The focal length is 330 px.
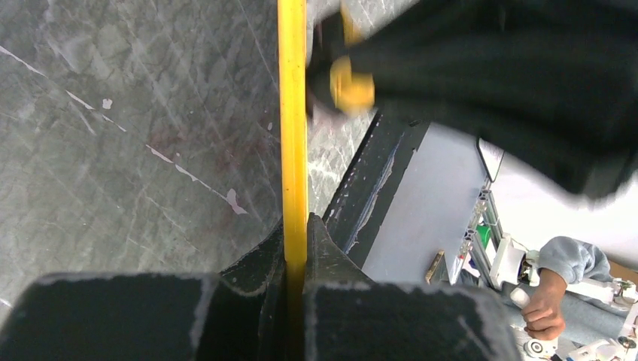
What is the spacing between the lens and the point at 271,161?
33.6 cm

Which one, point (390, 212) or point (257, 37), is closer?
point (257, 37)

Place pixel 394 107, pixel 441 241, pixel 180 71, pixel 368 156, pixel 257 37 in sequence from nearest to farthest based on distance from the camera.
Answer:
pixel 394 107
pixel 180 71
pixel 257 37
pixel 368 156
pixel 441 241

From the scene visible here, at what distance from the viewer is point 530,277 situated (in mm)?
1019

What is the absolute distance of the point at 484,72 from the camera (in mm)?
114

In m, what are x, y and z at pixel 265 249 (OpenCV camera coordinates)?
(-0.016, 0.020, 0.099)

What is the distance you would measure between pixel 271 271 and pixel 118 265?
21.9cm

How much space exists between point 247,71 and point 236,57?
15 millimetres

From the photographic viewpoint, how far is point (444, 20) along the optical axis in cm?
13.6

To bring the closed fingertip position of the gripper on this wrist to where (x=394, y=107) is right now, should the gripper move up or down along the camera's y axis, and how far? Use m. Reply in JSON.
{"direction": "up", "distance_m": 0.051}

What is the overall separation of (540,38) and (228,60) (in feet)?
0.788

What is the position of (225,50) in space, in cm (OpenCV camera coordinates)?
(-8.0, -11.4, 27.9)

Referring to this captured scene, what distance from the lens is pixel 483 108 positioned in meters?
0.125

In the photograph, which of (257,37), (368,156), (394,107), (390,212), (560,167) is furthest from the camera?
(390,212)

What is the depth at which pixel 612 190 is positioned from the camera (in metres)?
0.109

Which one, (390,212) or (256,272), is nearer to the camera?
(256,272)

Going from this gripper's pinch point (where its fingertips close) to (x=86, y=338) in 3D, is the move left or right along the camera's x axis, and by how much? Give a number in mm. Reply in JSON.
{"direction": "left", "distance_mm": 16}

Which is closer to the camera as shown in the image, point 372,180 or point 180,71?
point 180,71

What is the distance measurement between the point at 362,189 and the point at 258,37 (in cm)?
24.4

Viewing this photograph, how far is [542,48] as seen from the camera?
0.332 ft

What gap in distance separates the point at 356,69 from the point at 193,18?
0.180 m

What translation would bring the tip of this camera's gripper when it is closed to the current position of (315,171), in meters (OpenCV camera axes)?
(0.003, -0.031, 0.236)

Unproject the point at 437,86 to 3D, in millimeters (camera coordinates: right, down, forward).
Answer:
(48, -38, 129)

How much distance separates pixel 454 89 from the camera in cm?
12.6

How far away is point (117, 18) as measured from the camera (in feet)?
0.719

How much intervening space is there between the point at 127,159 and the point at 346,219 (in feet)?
0.916

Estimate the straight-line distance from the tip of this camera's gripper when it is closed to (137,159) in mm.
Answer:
164
